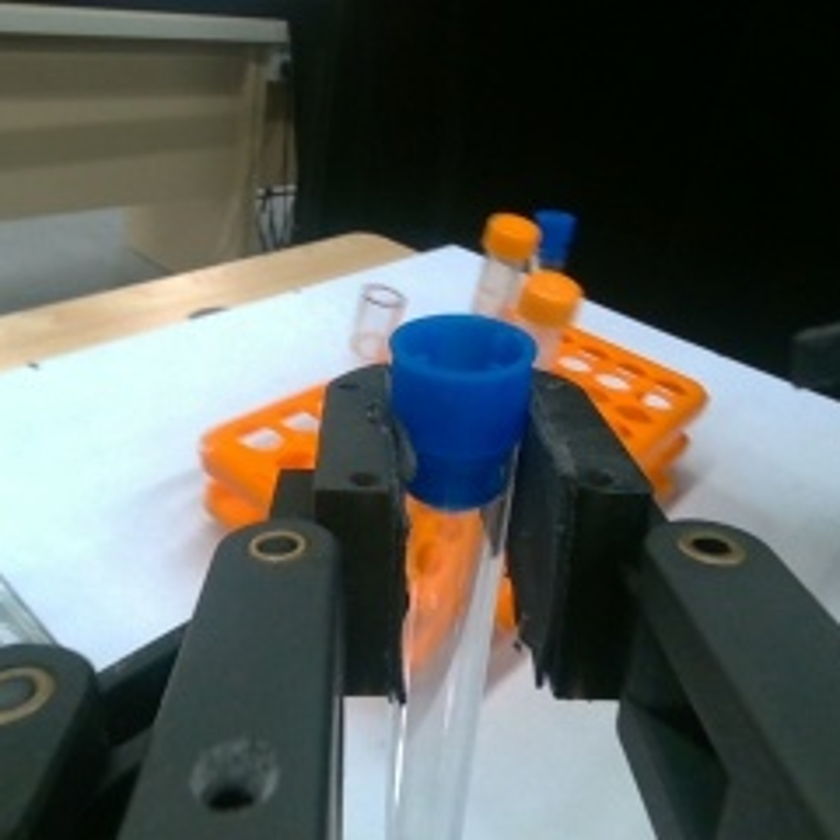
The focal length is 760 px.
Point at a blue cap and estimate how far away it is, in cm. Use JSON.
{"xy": [481, 414], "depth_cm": 9.4}
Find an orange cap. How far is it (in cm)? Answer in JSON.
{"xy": [512, 236], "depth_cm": 30.8}
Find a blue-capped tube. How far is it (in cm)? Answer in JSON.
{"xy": [449, 631], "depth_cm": 10.0}
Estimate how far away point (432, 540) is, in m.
0.10
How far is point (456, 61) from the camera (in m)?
1.35
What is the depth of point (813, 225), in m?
1.01
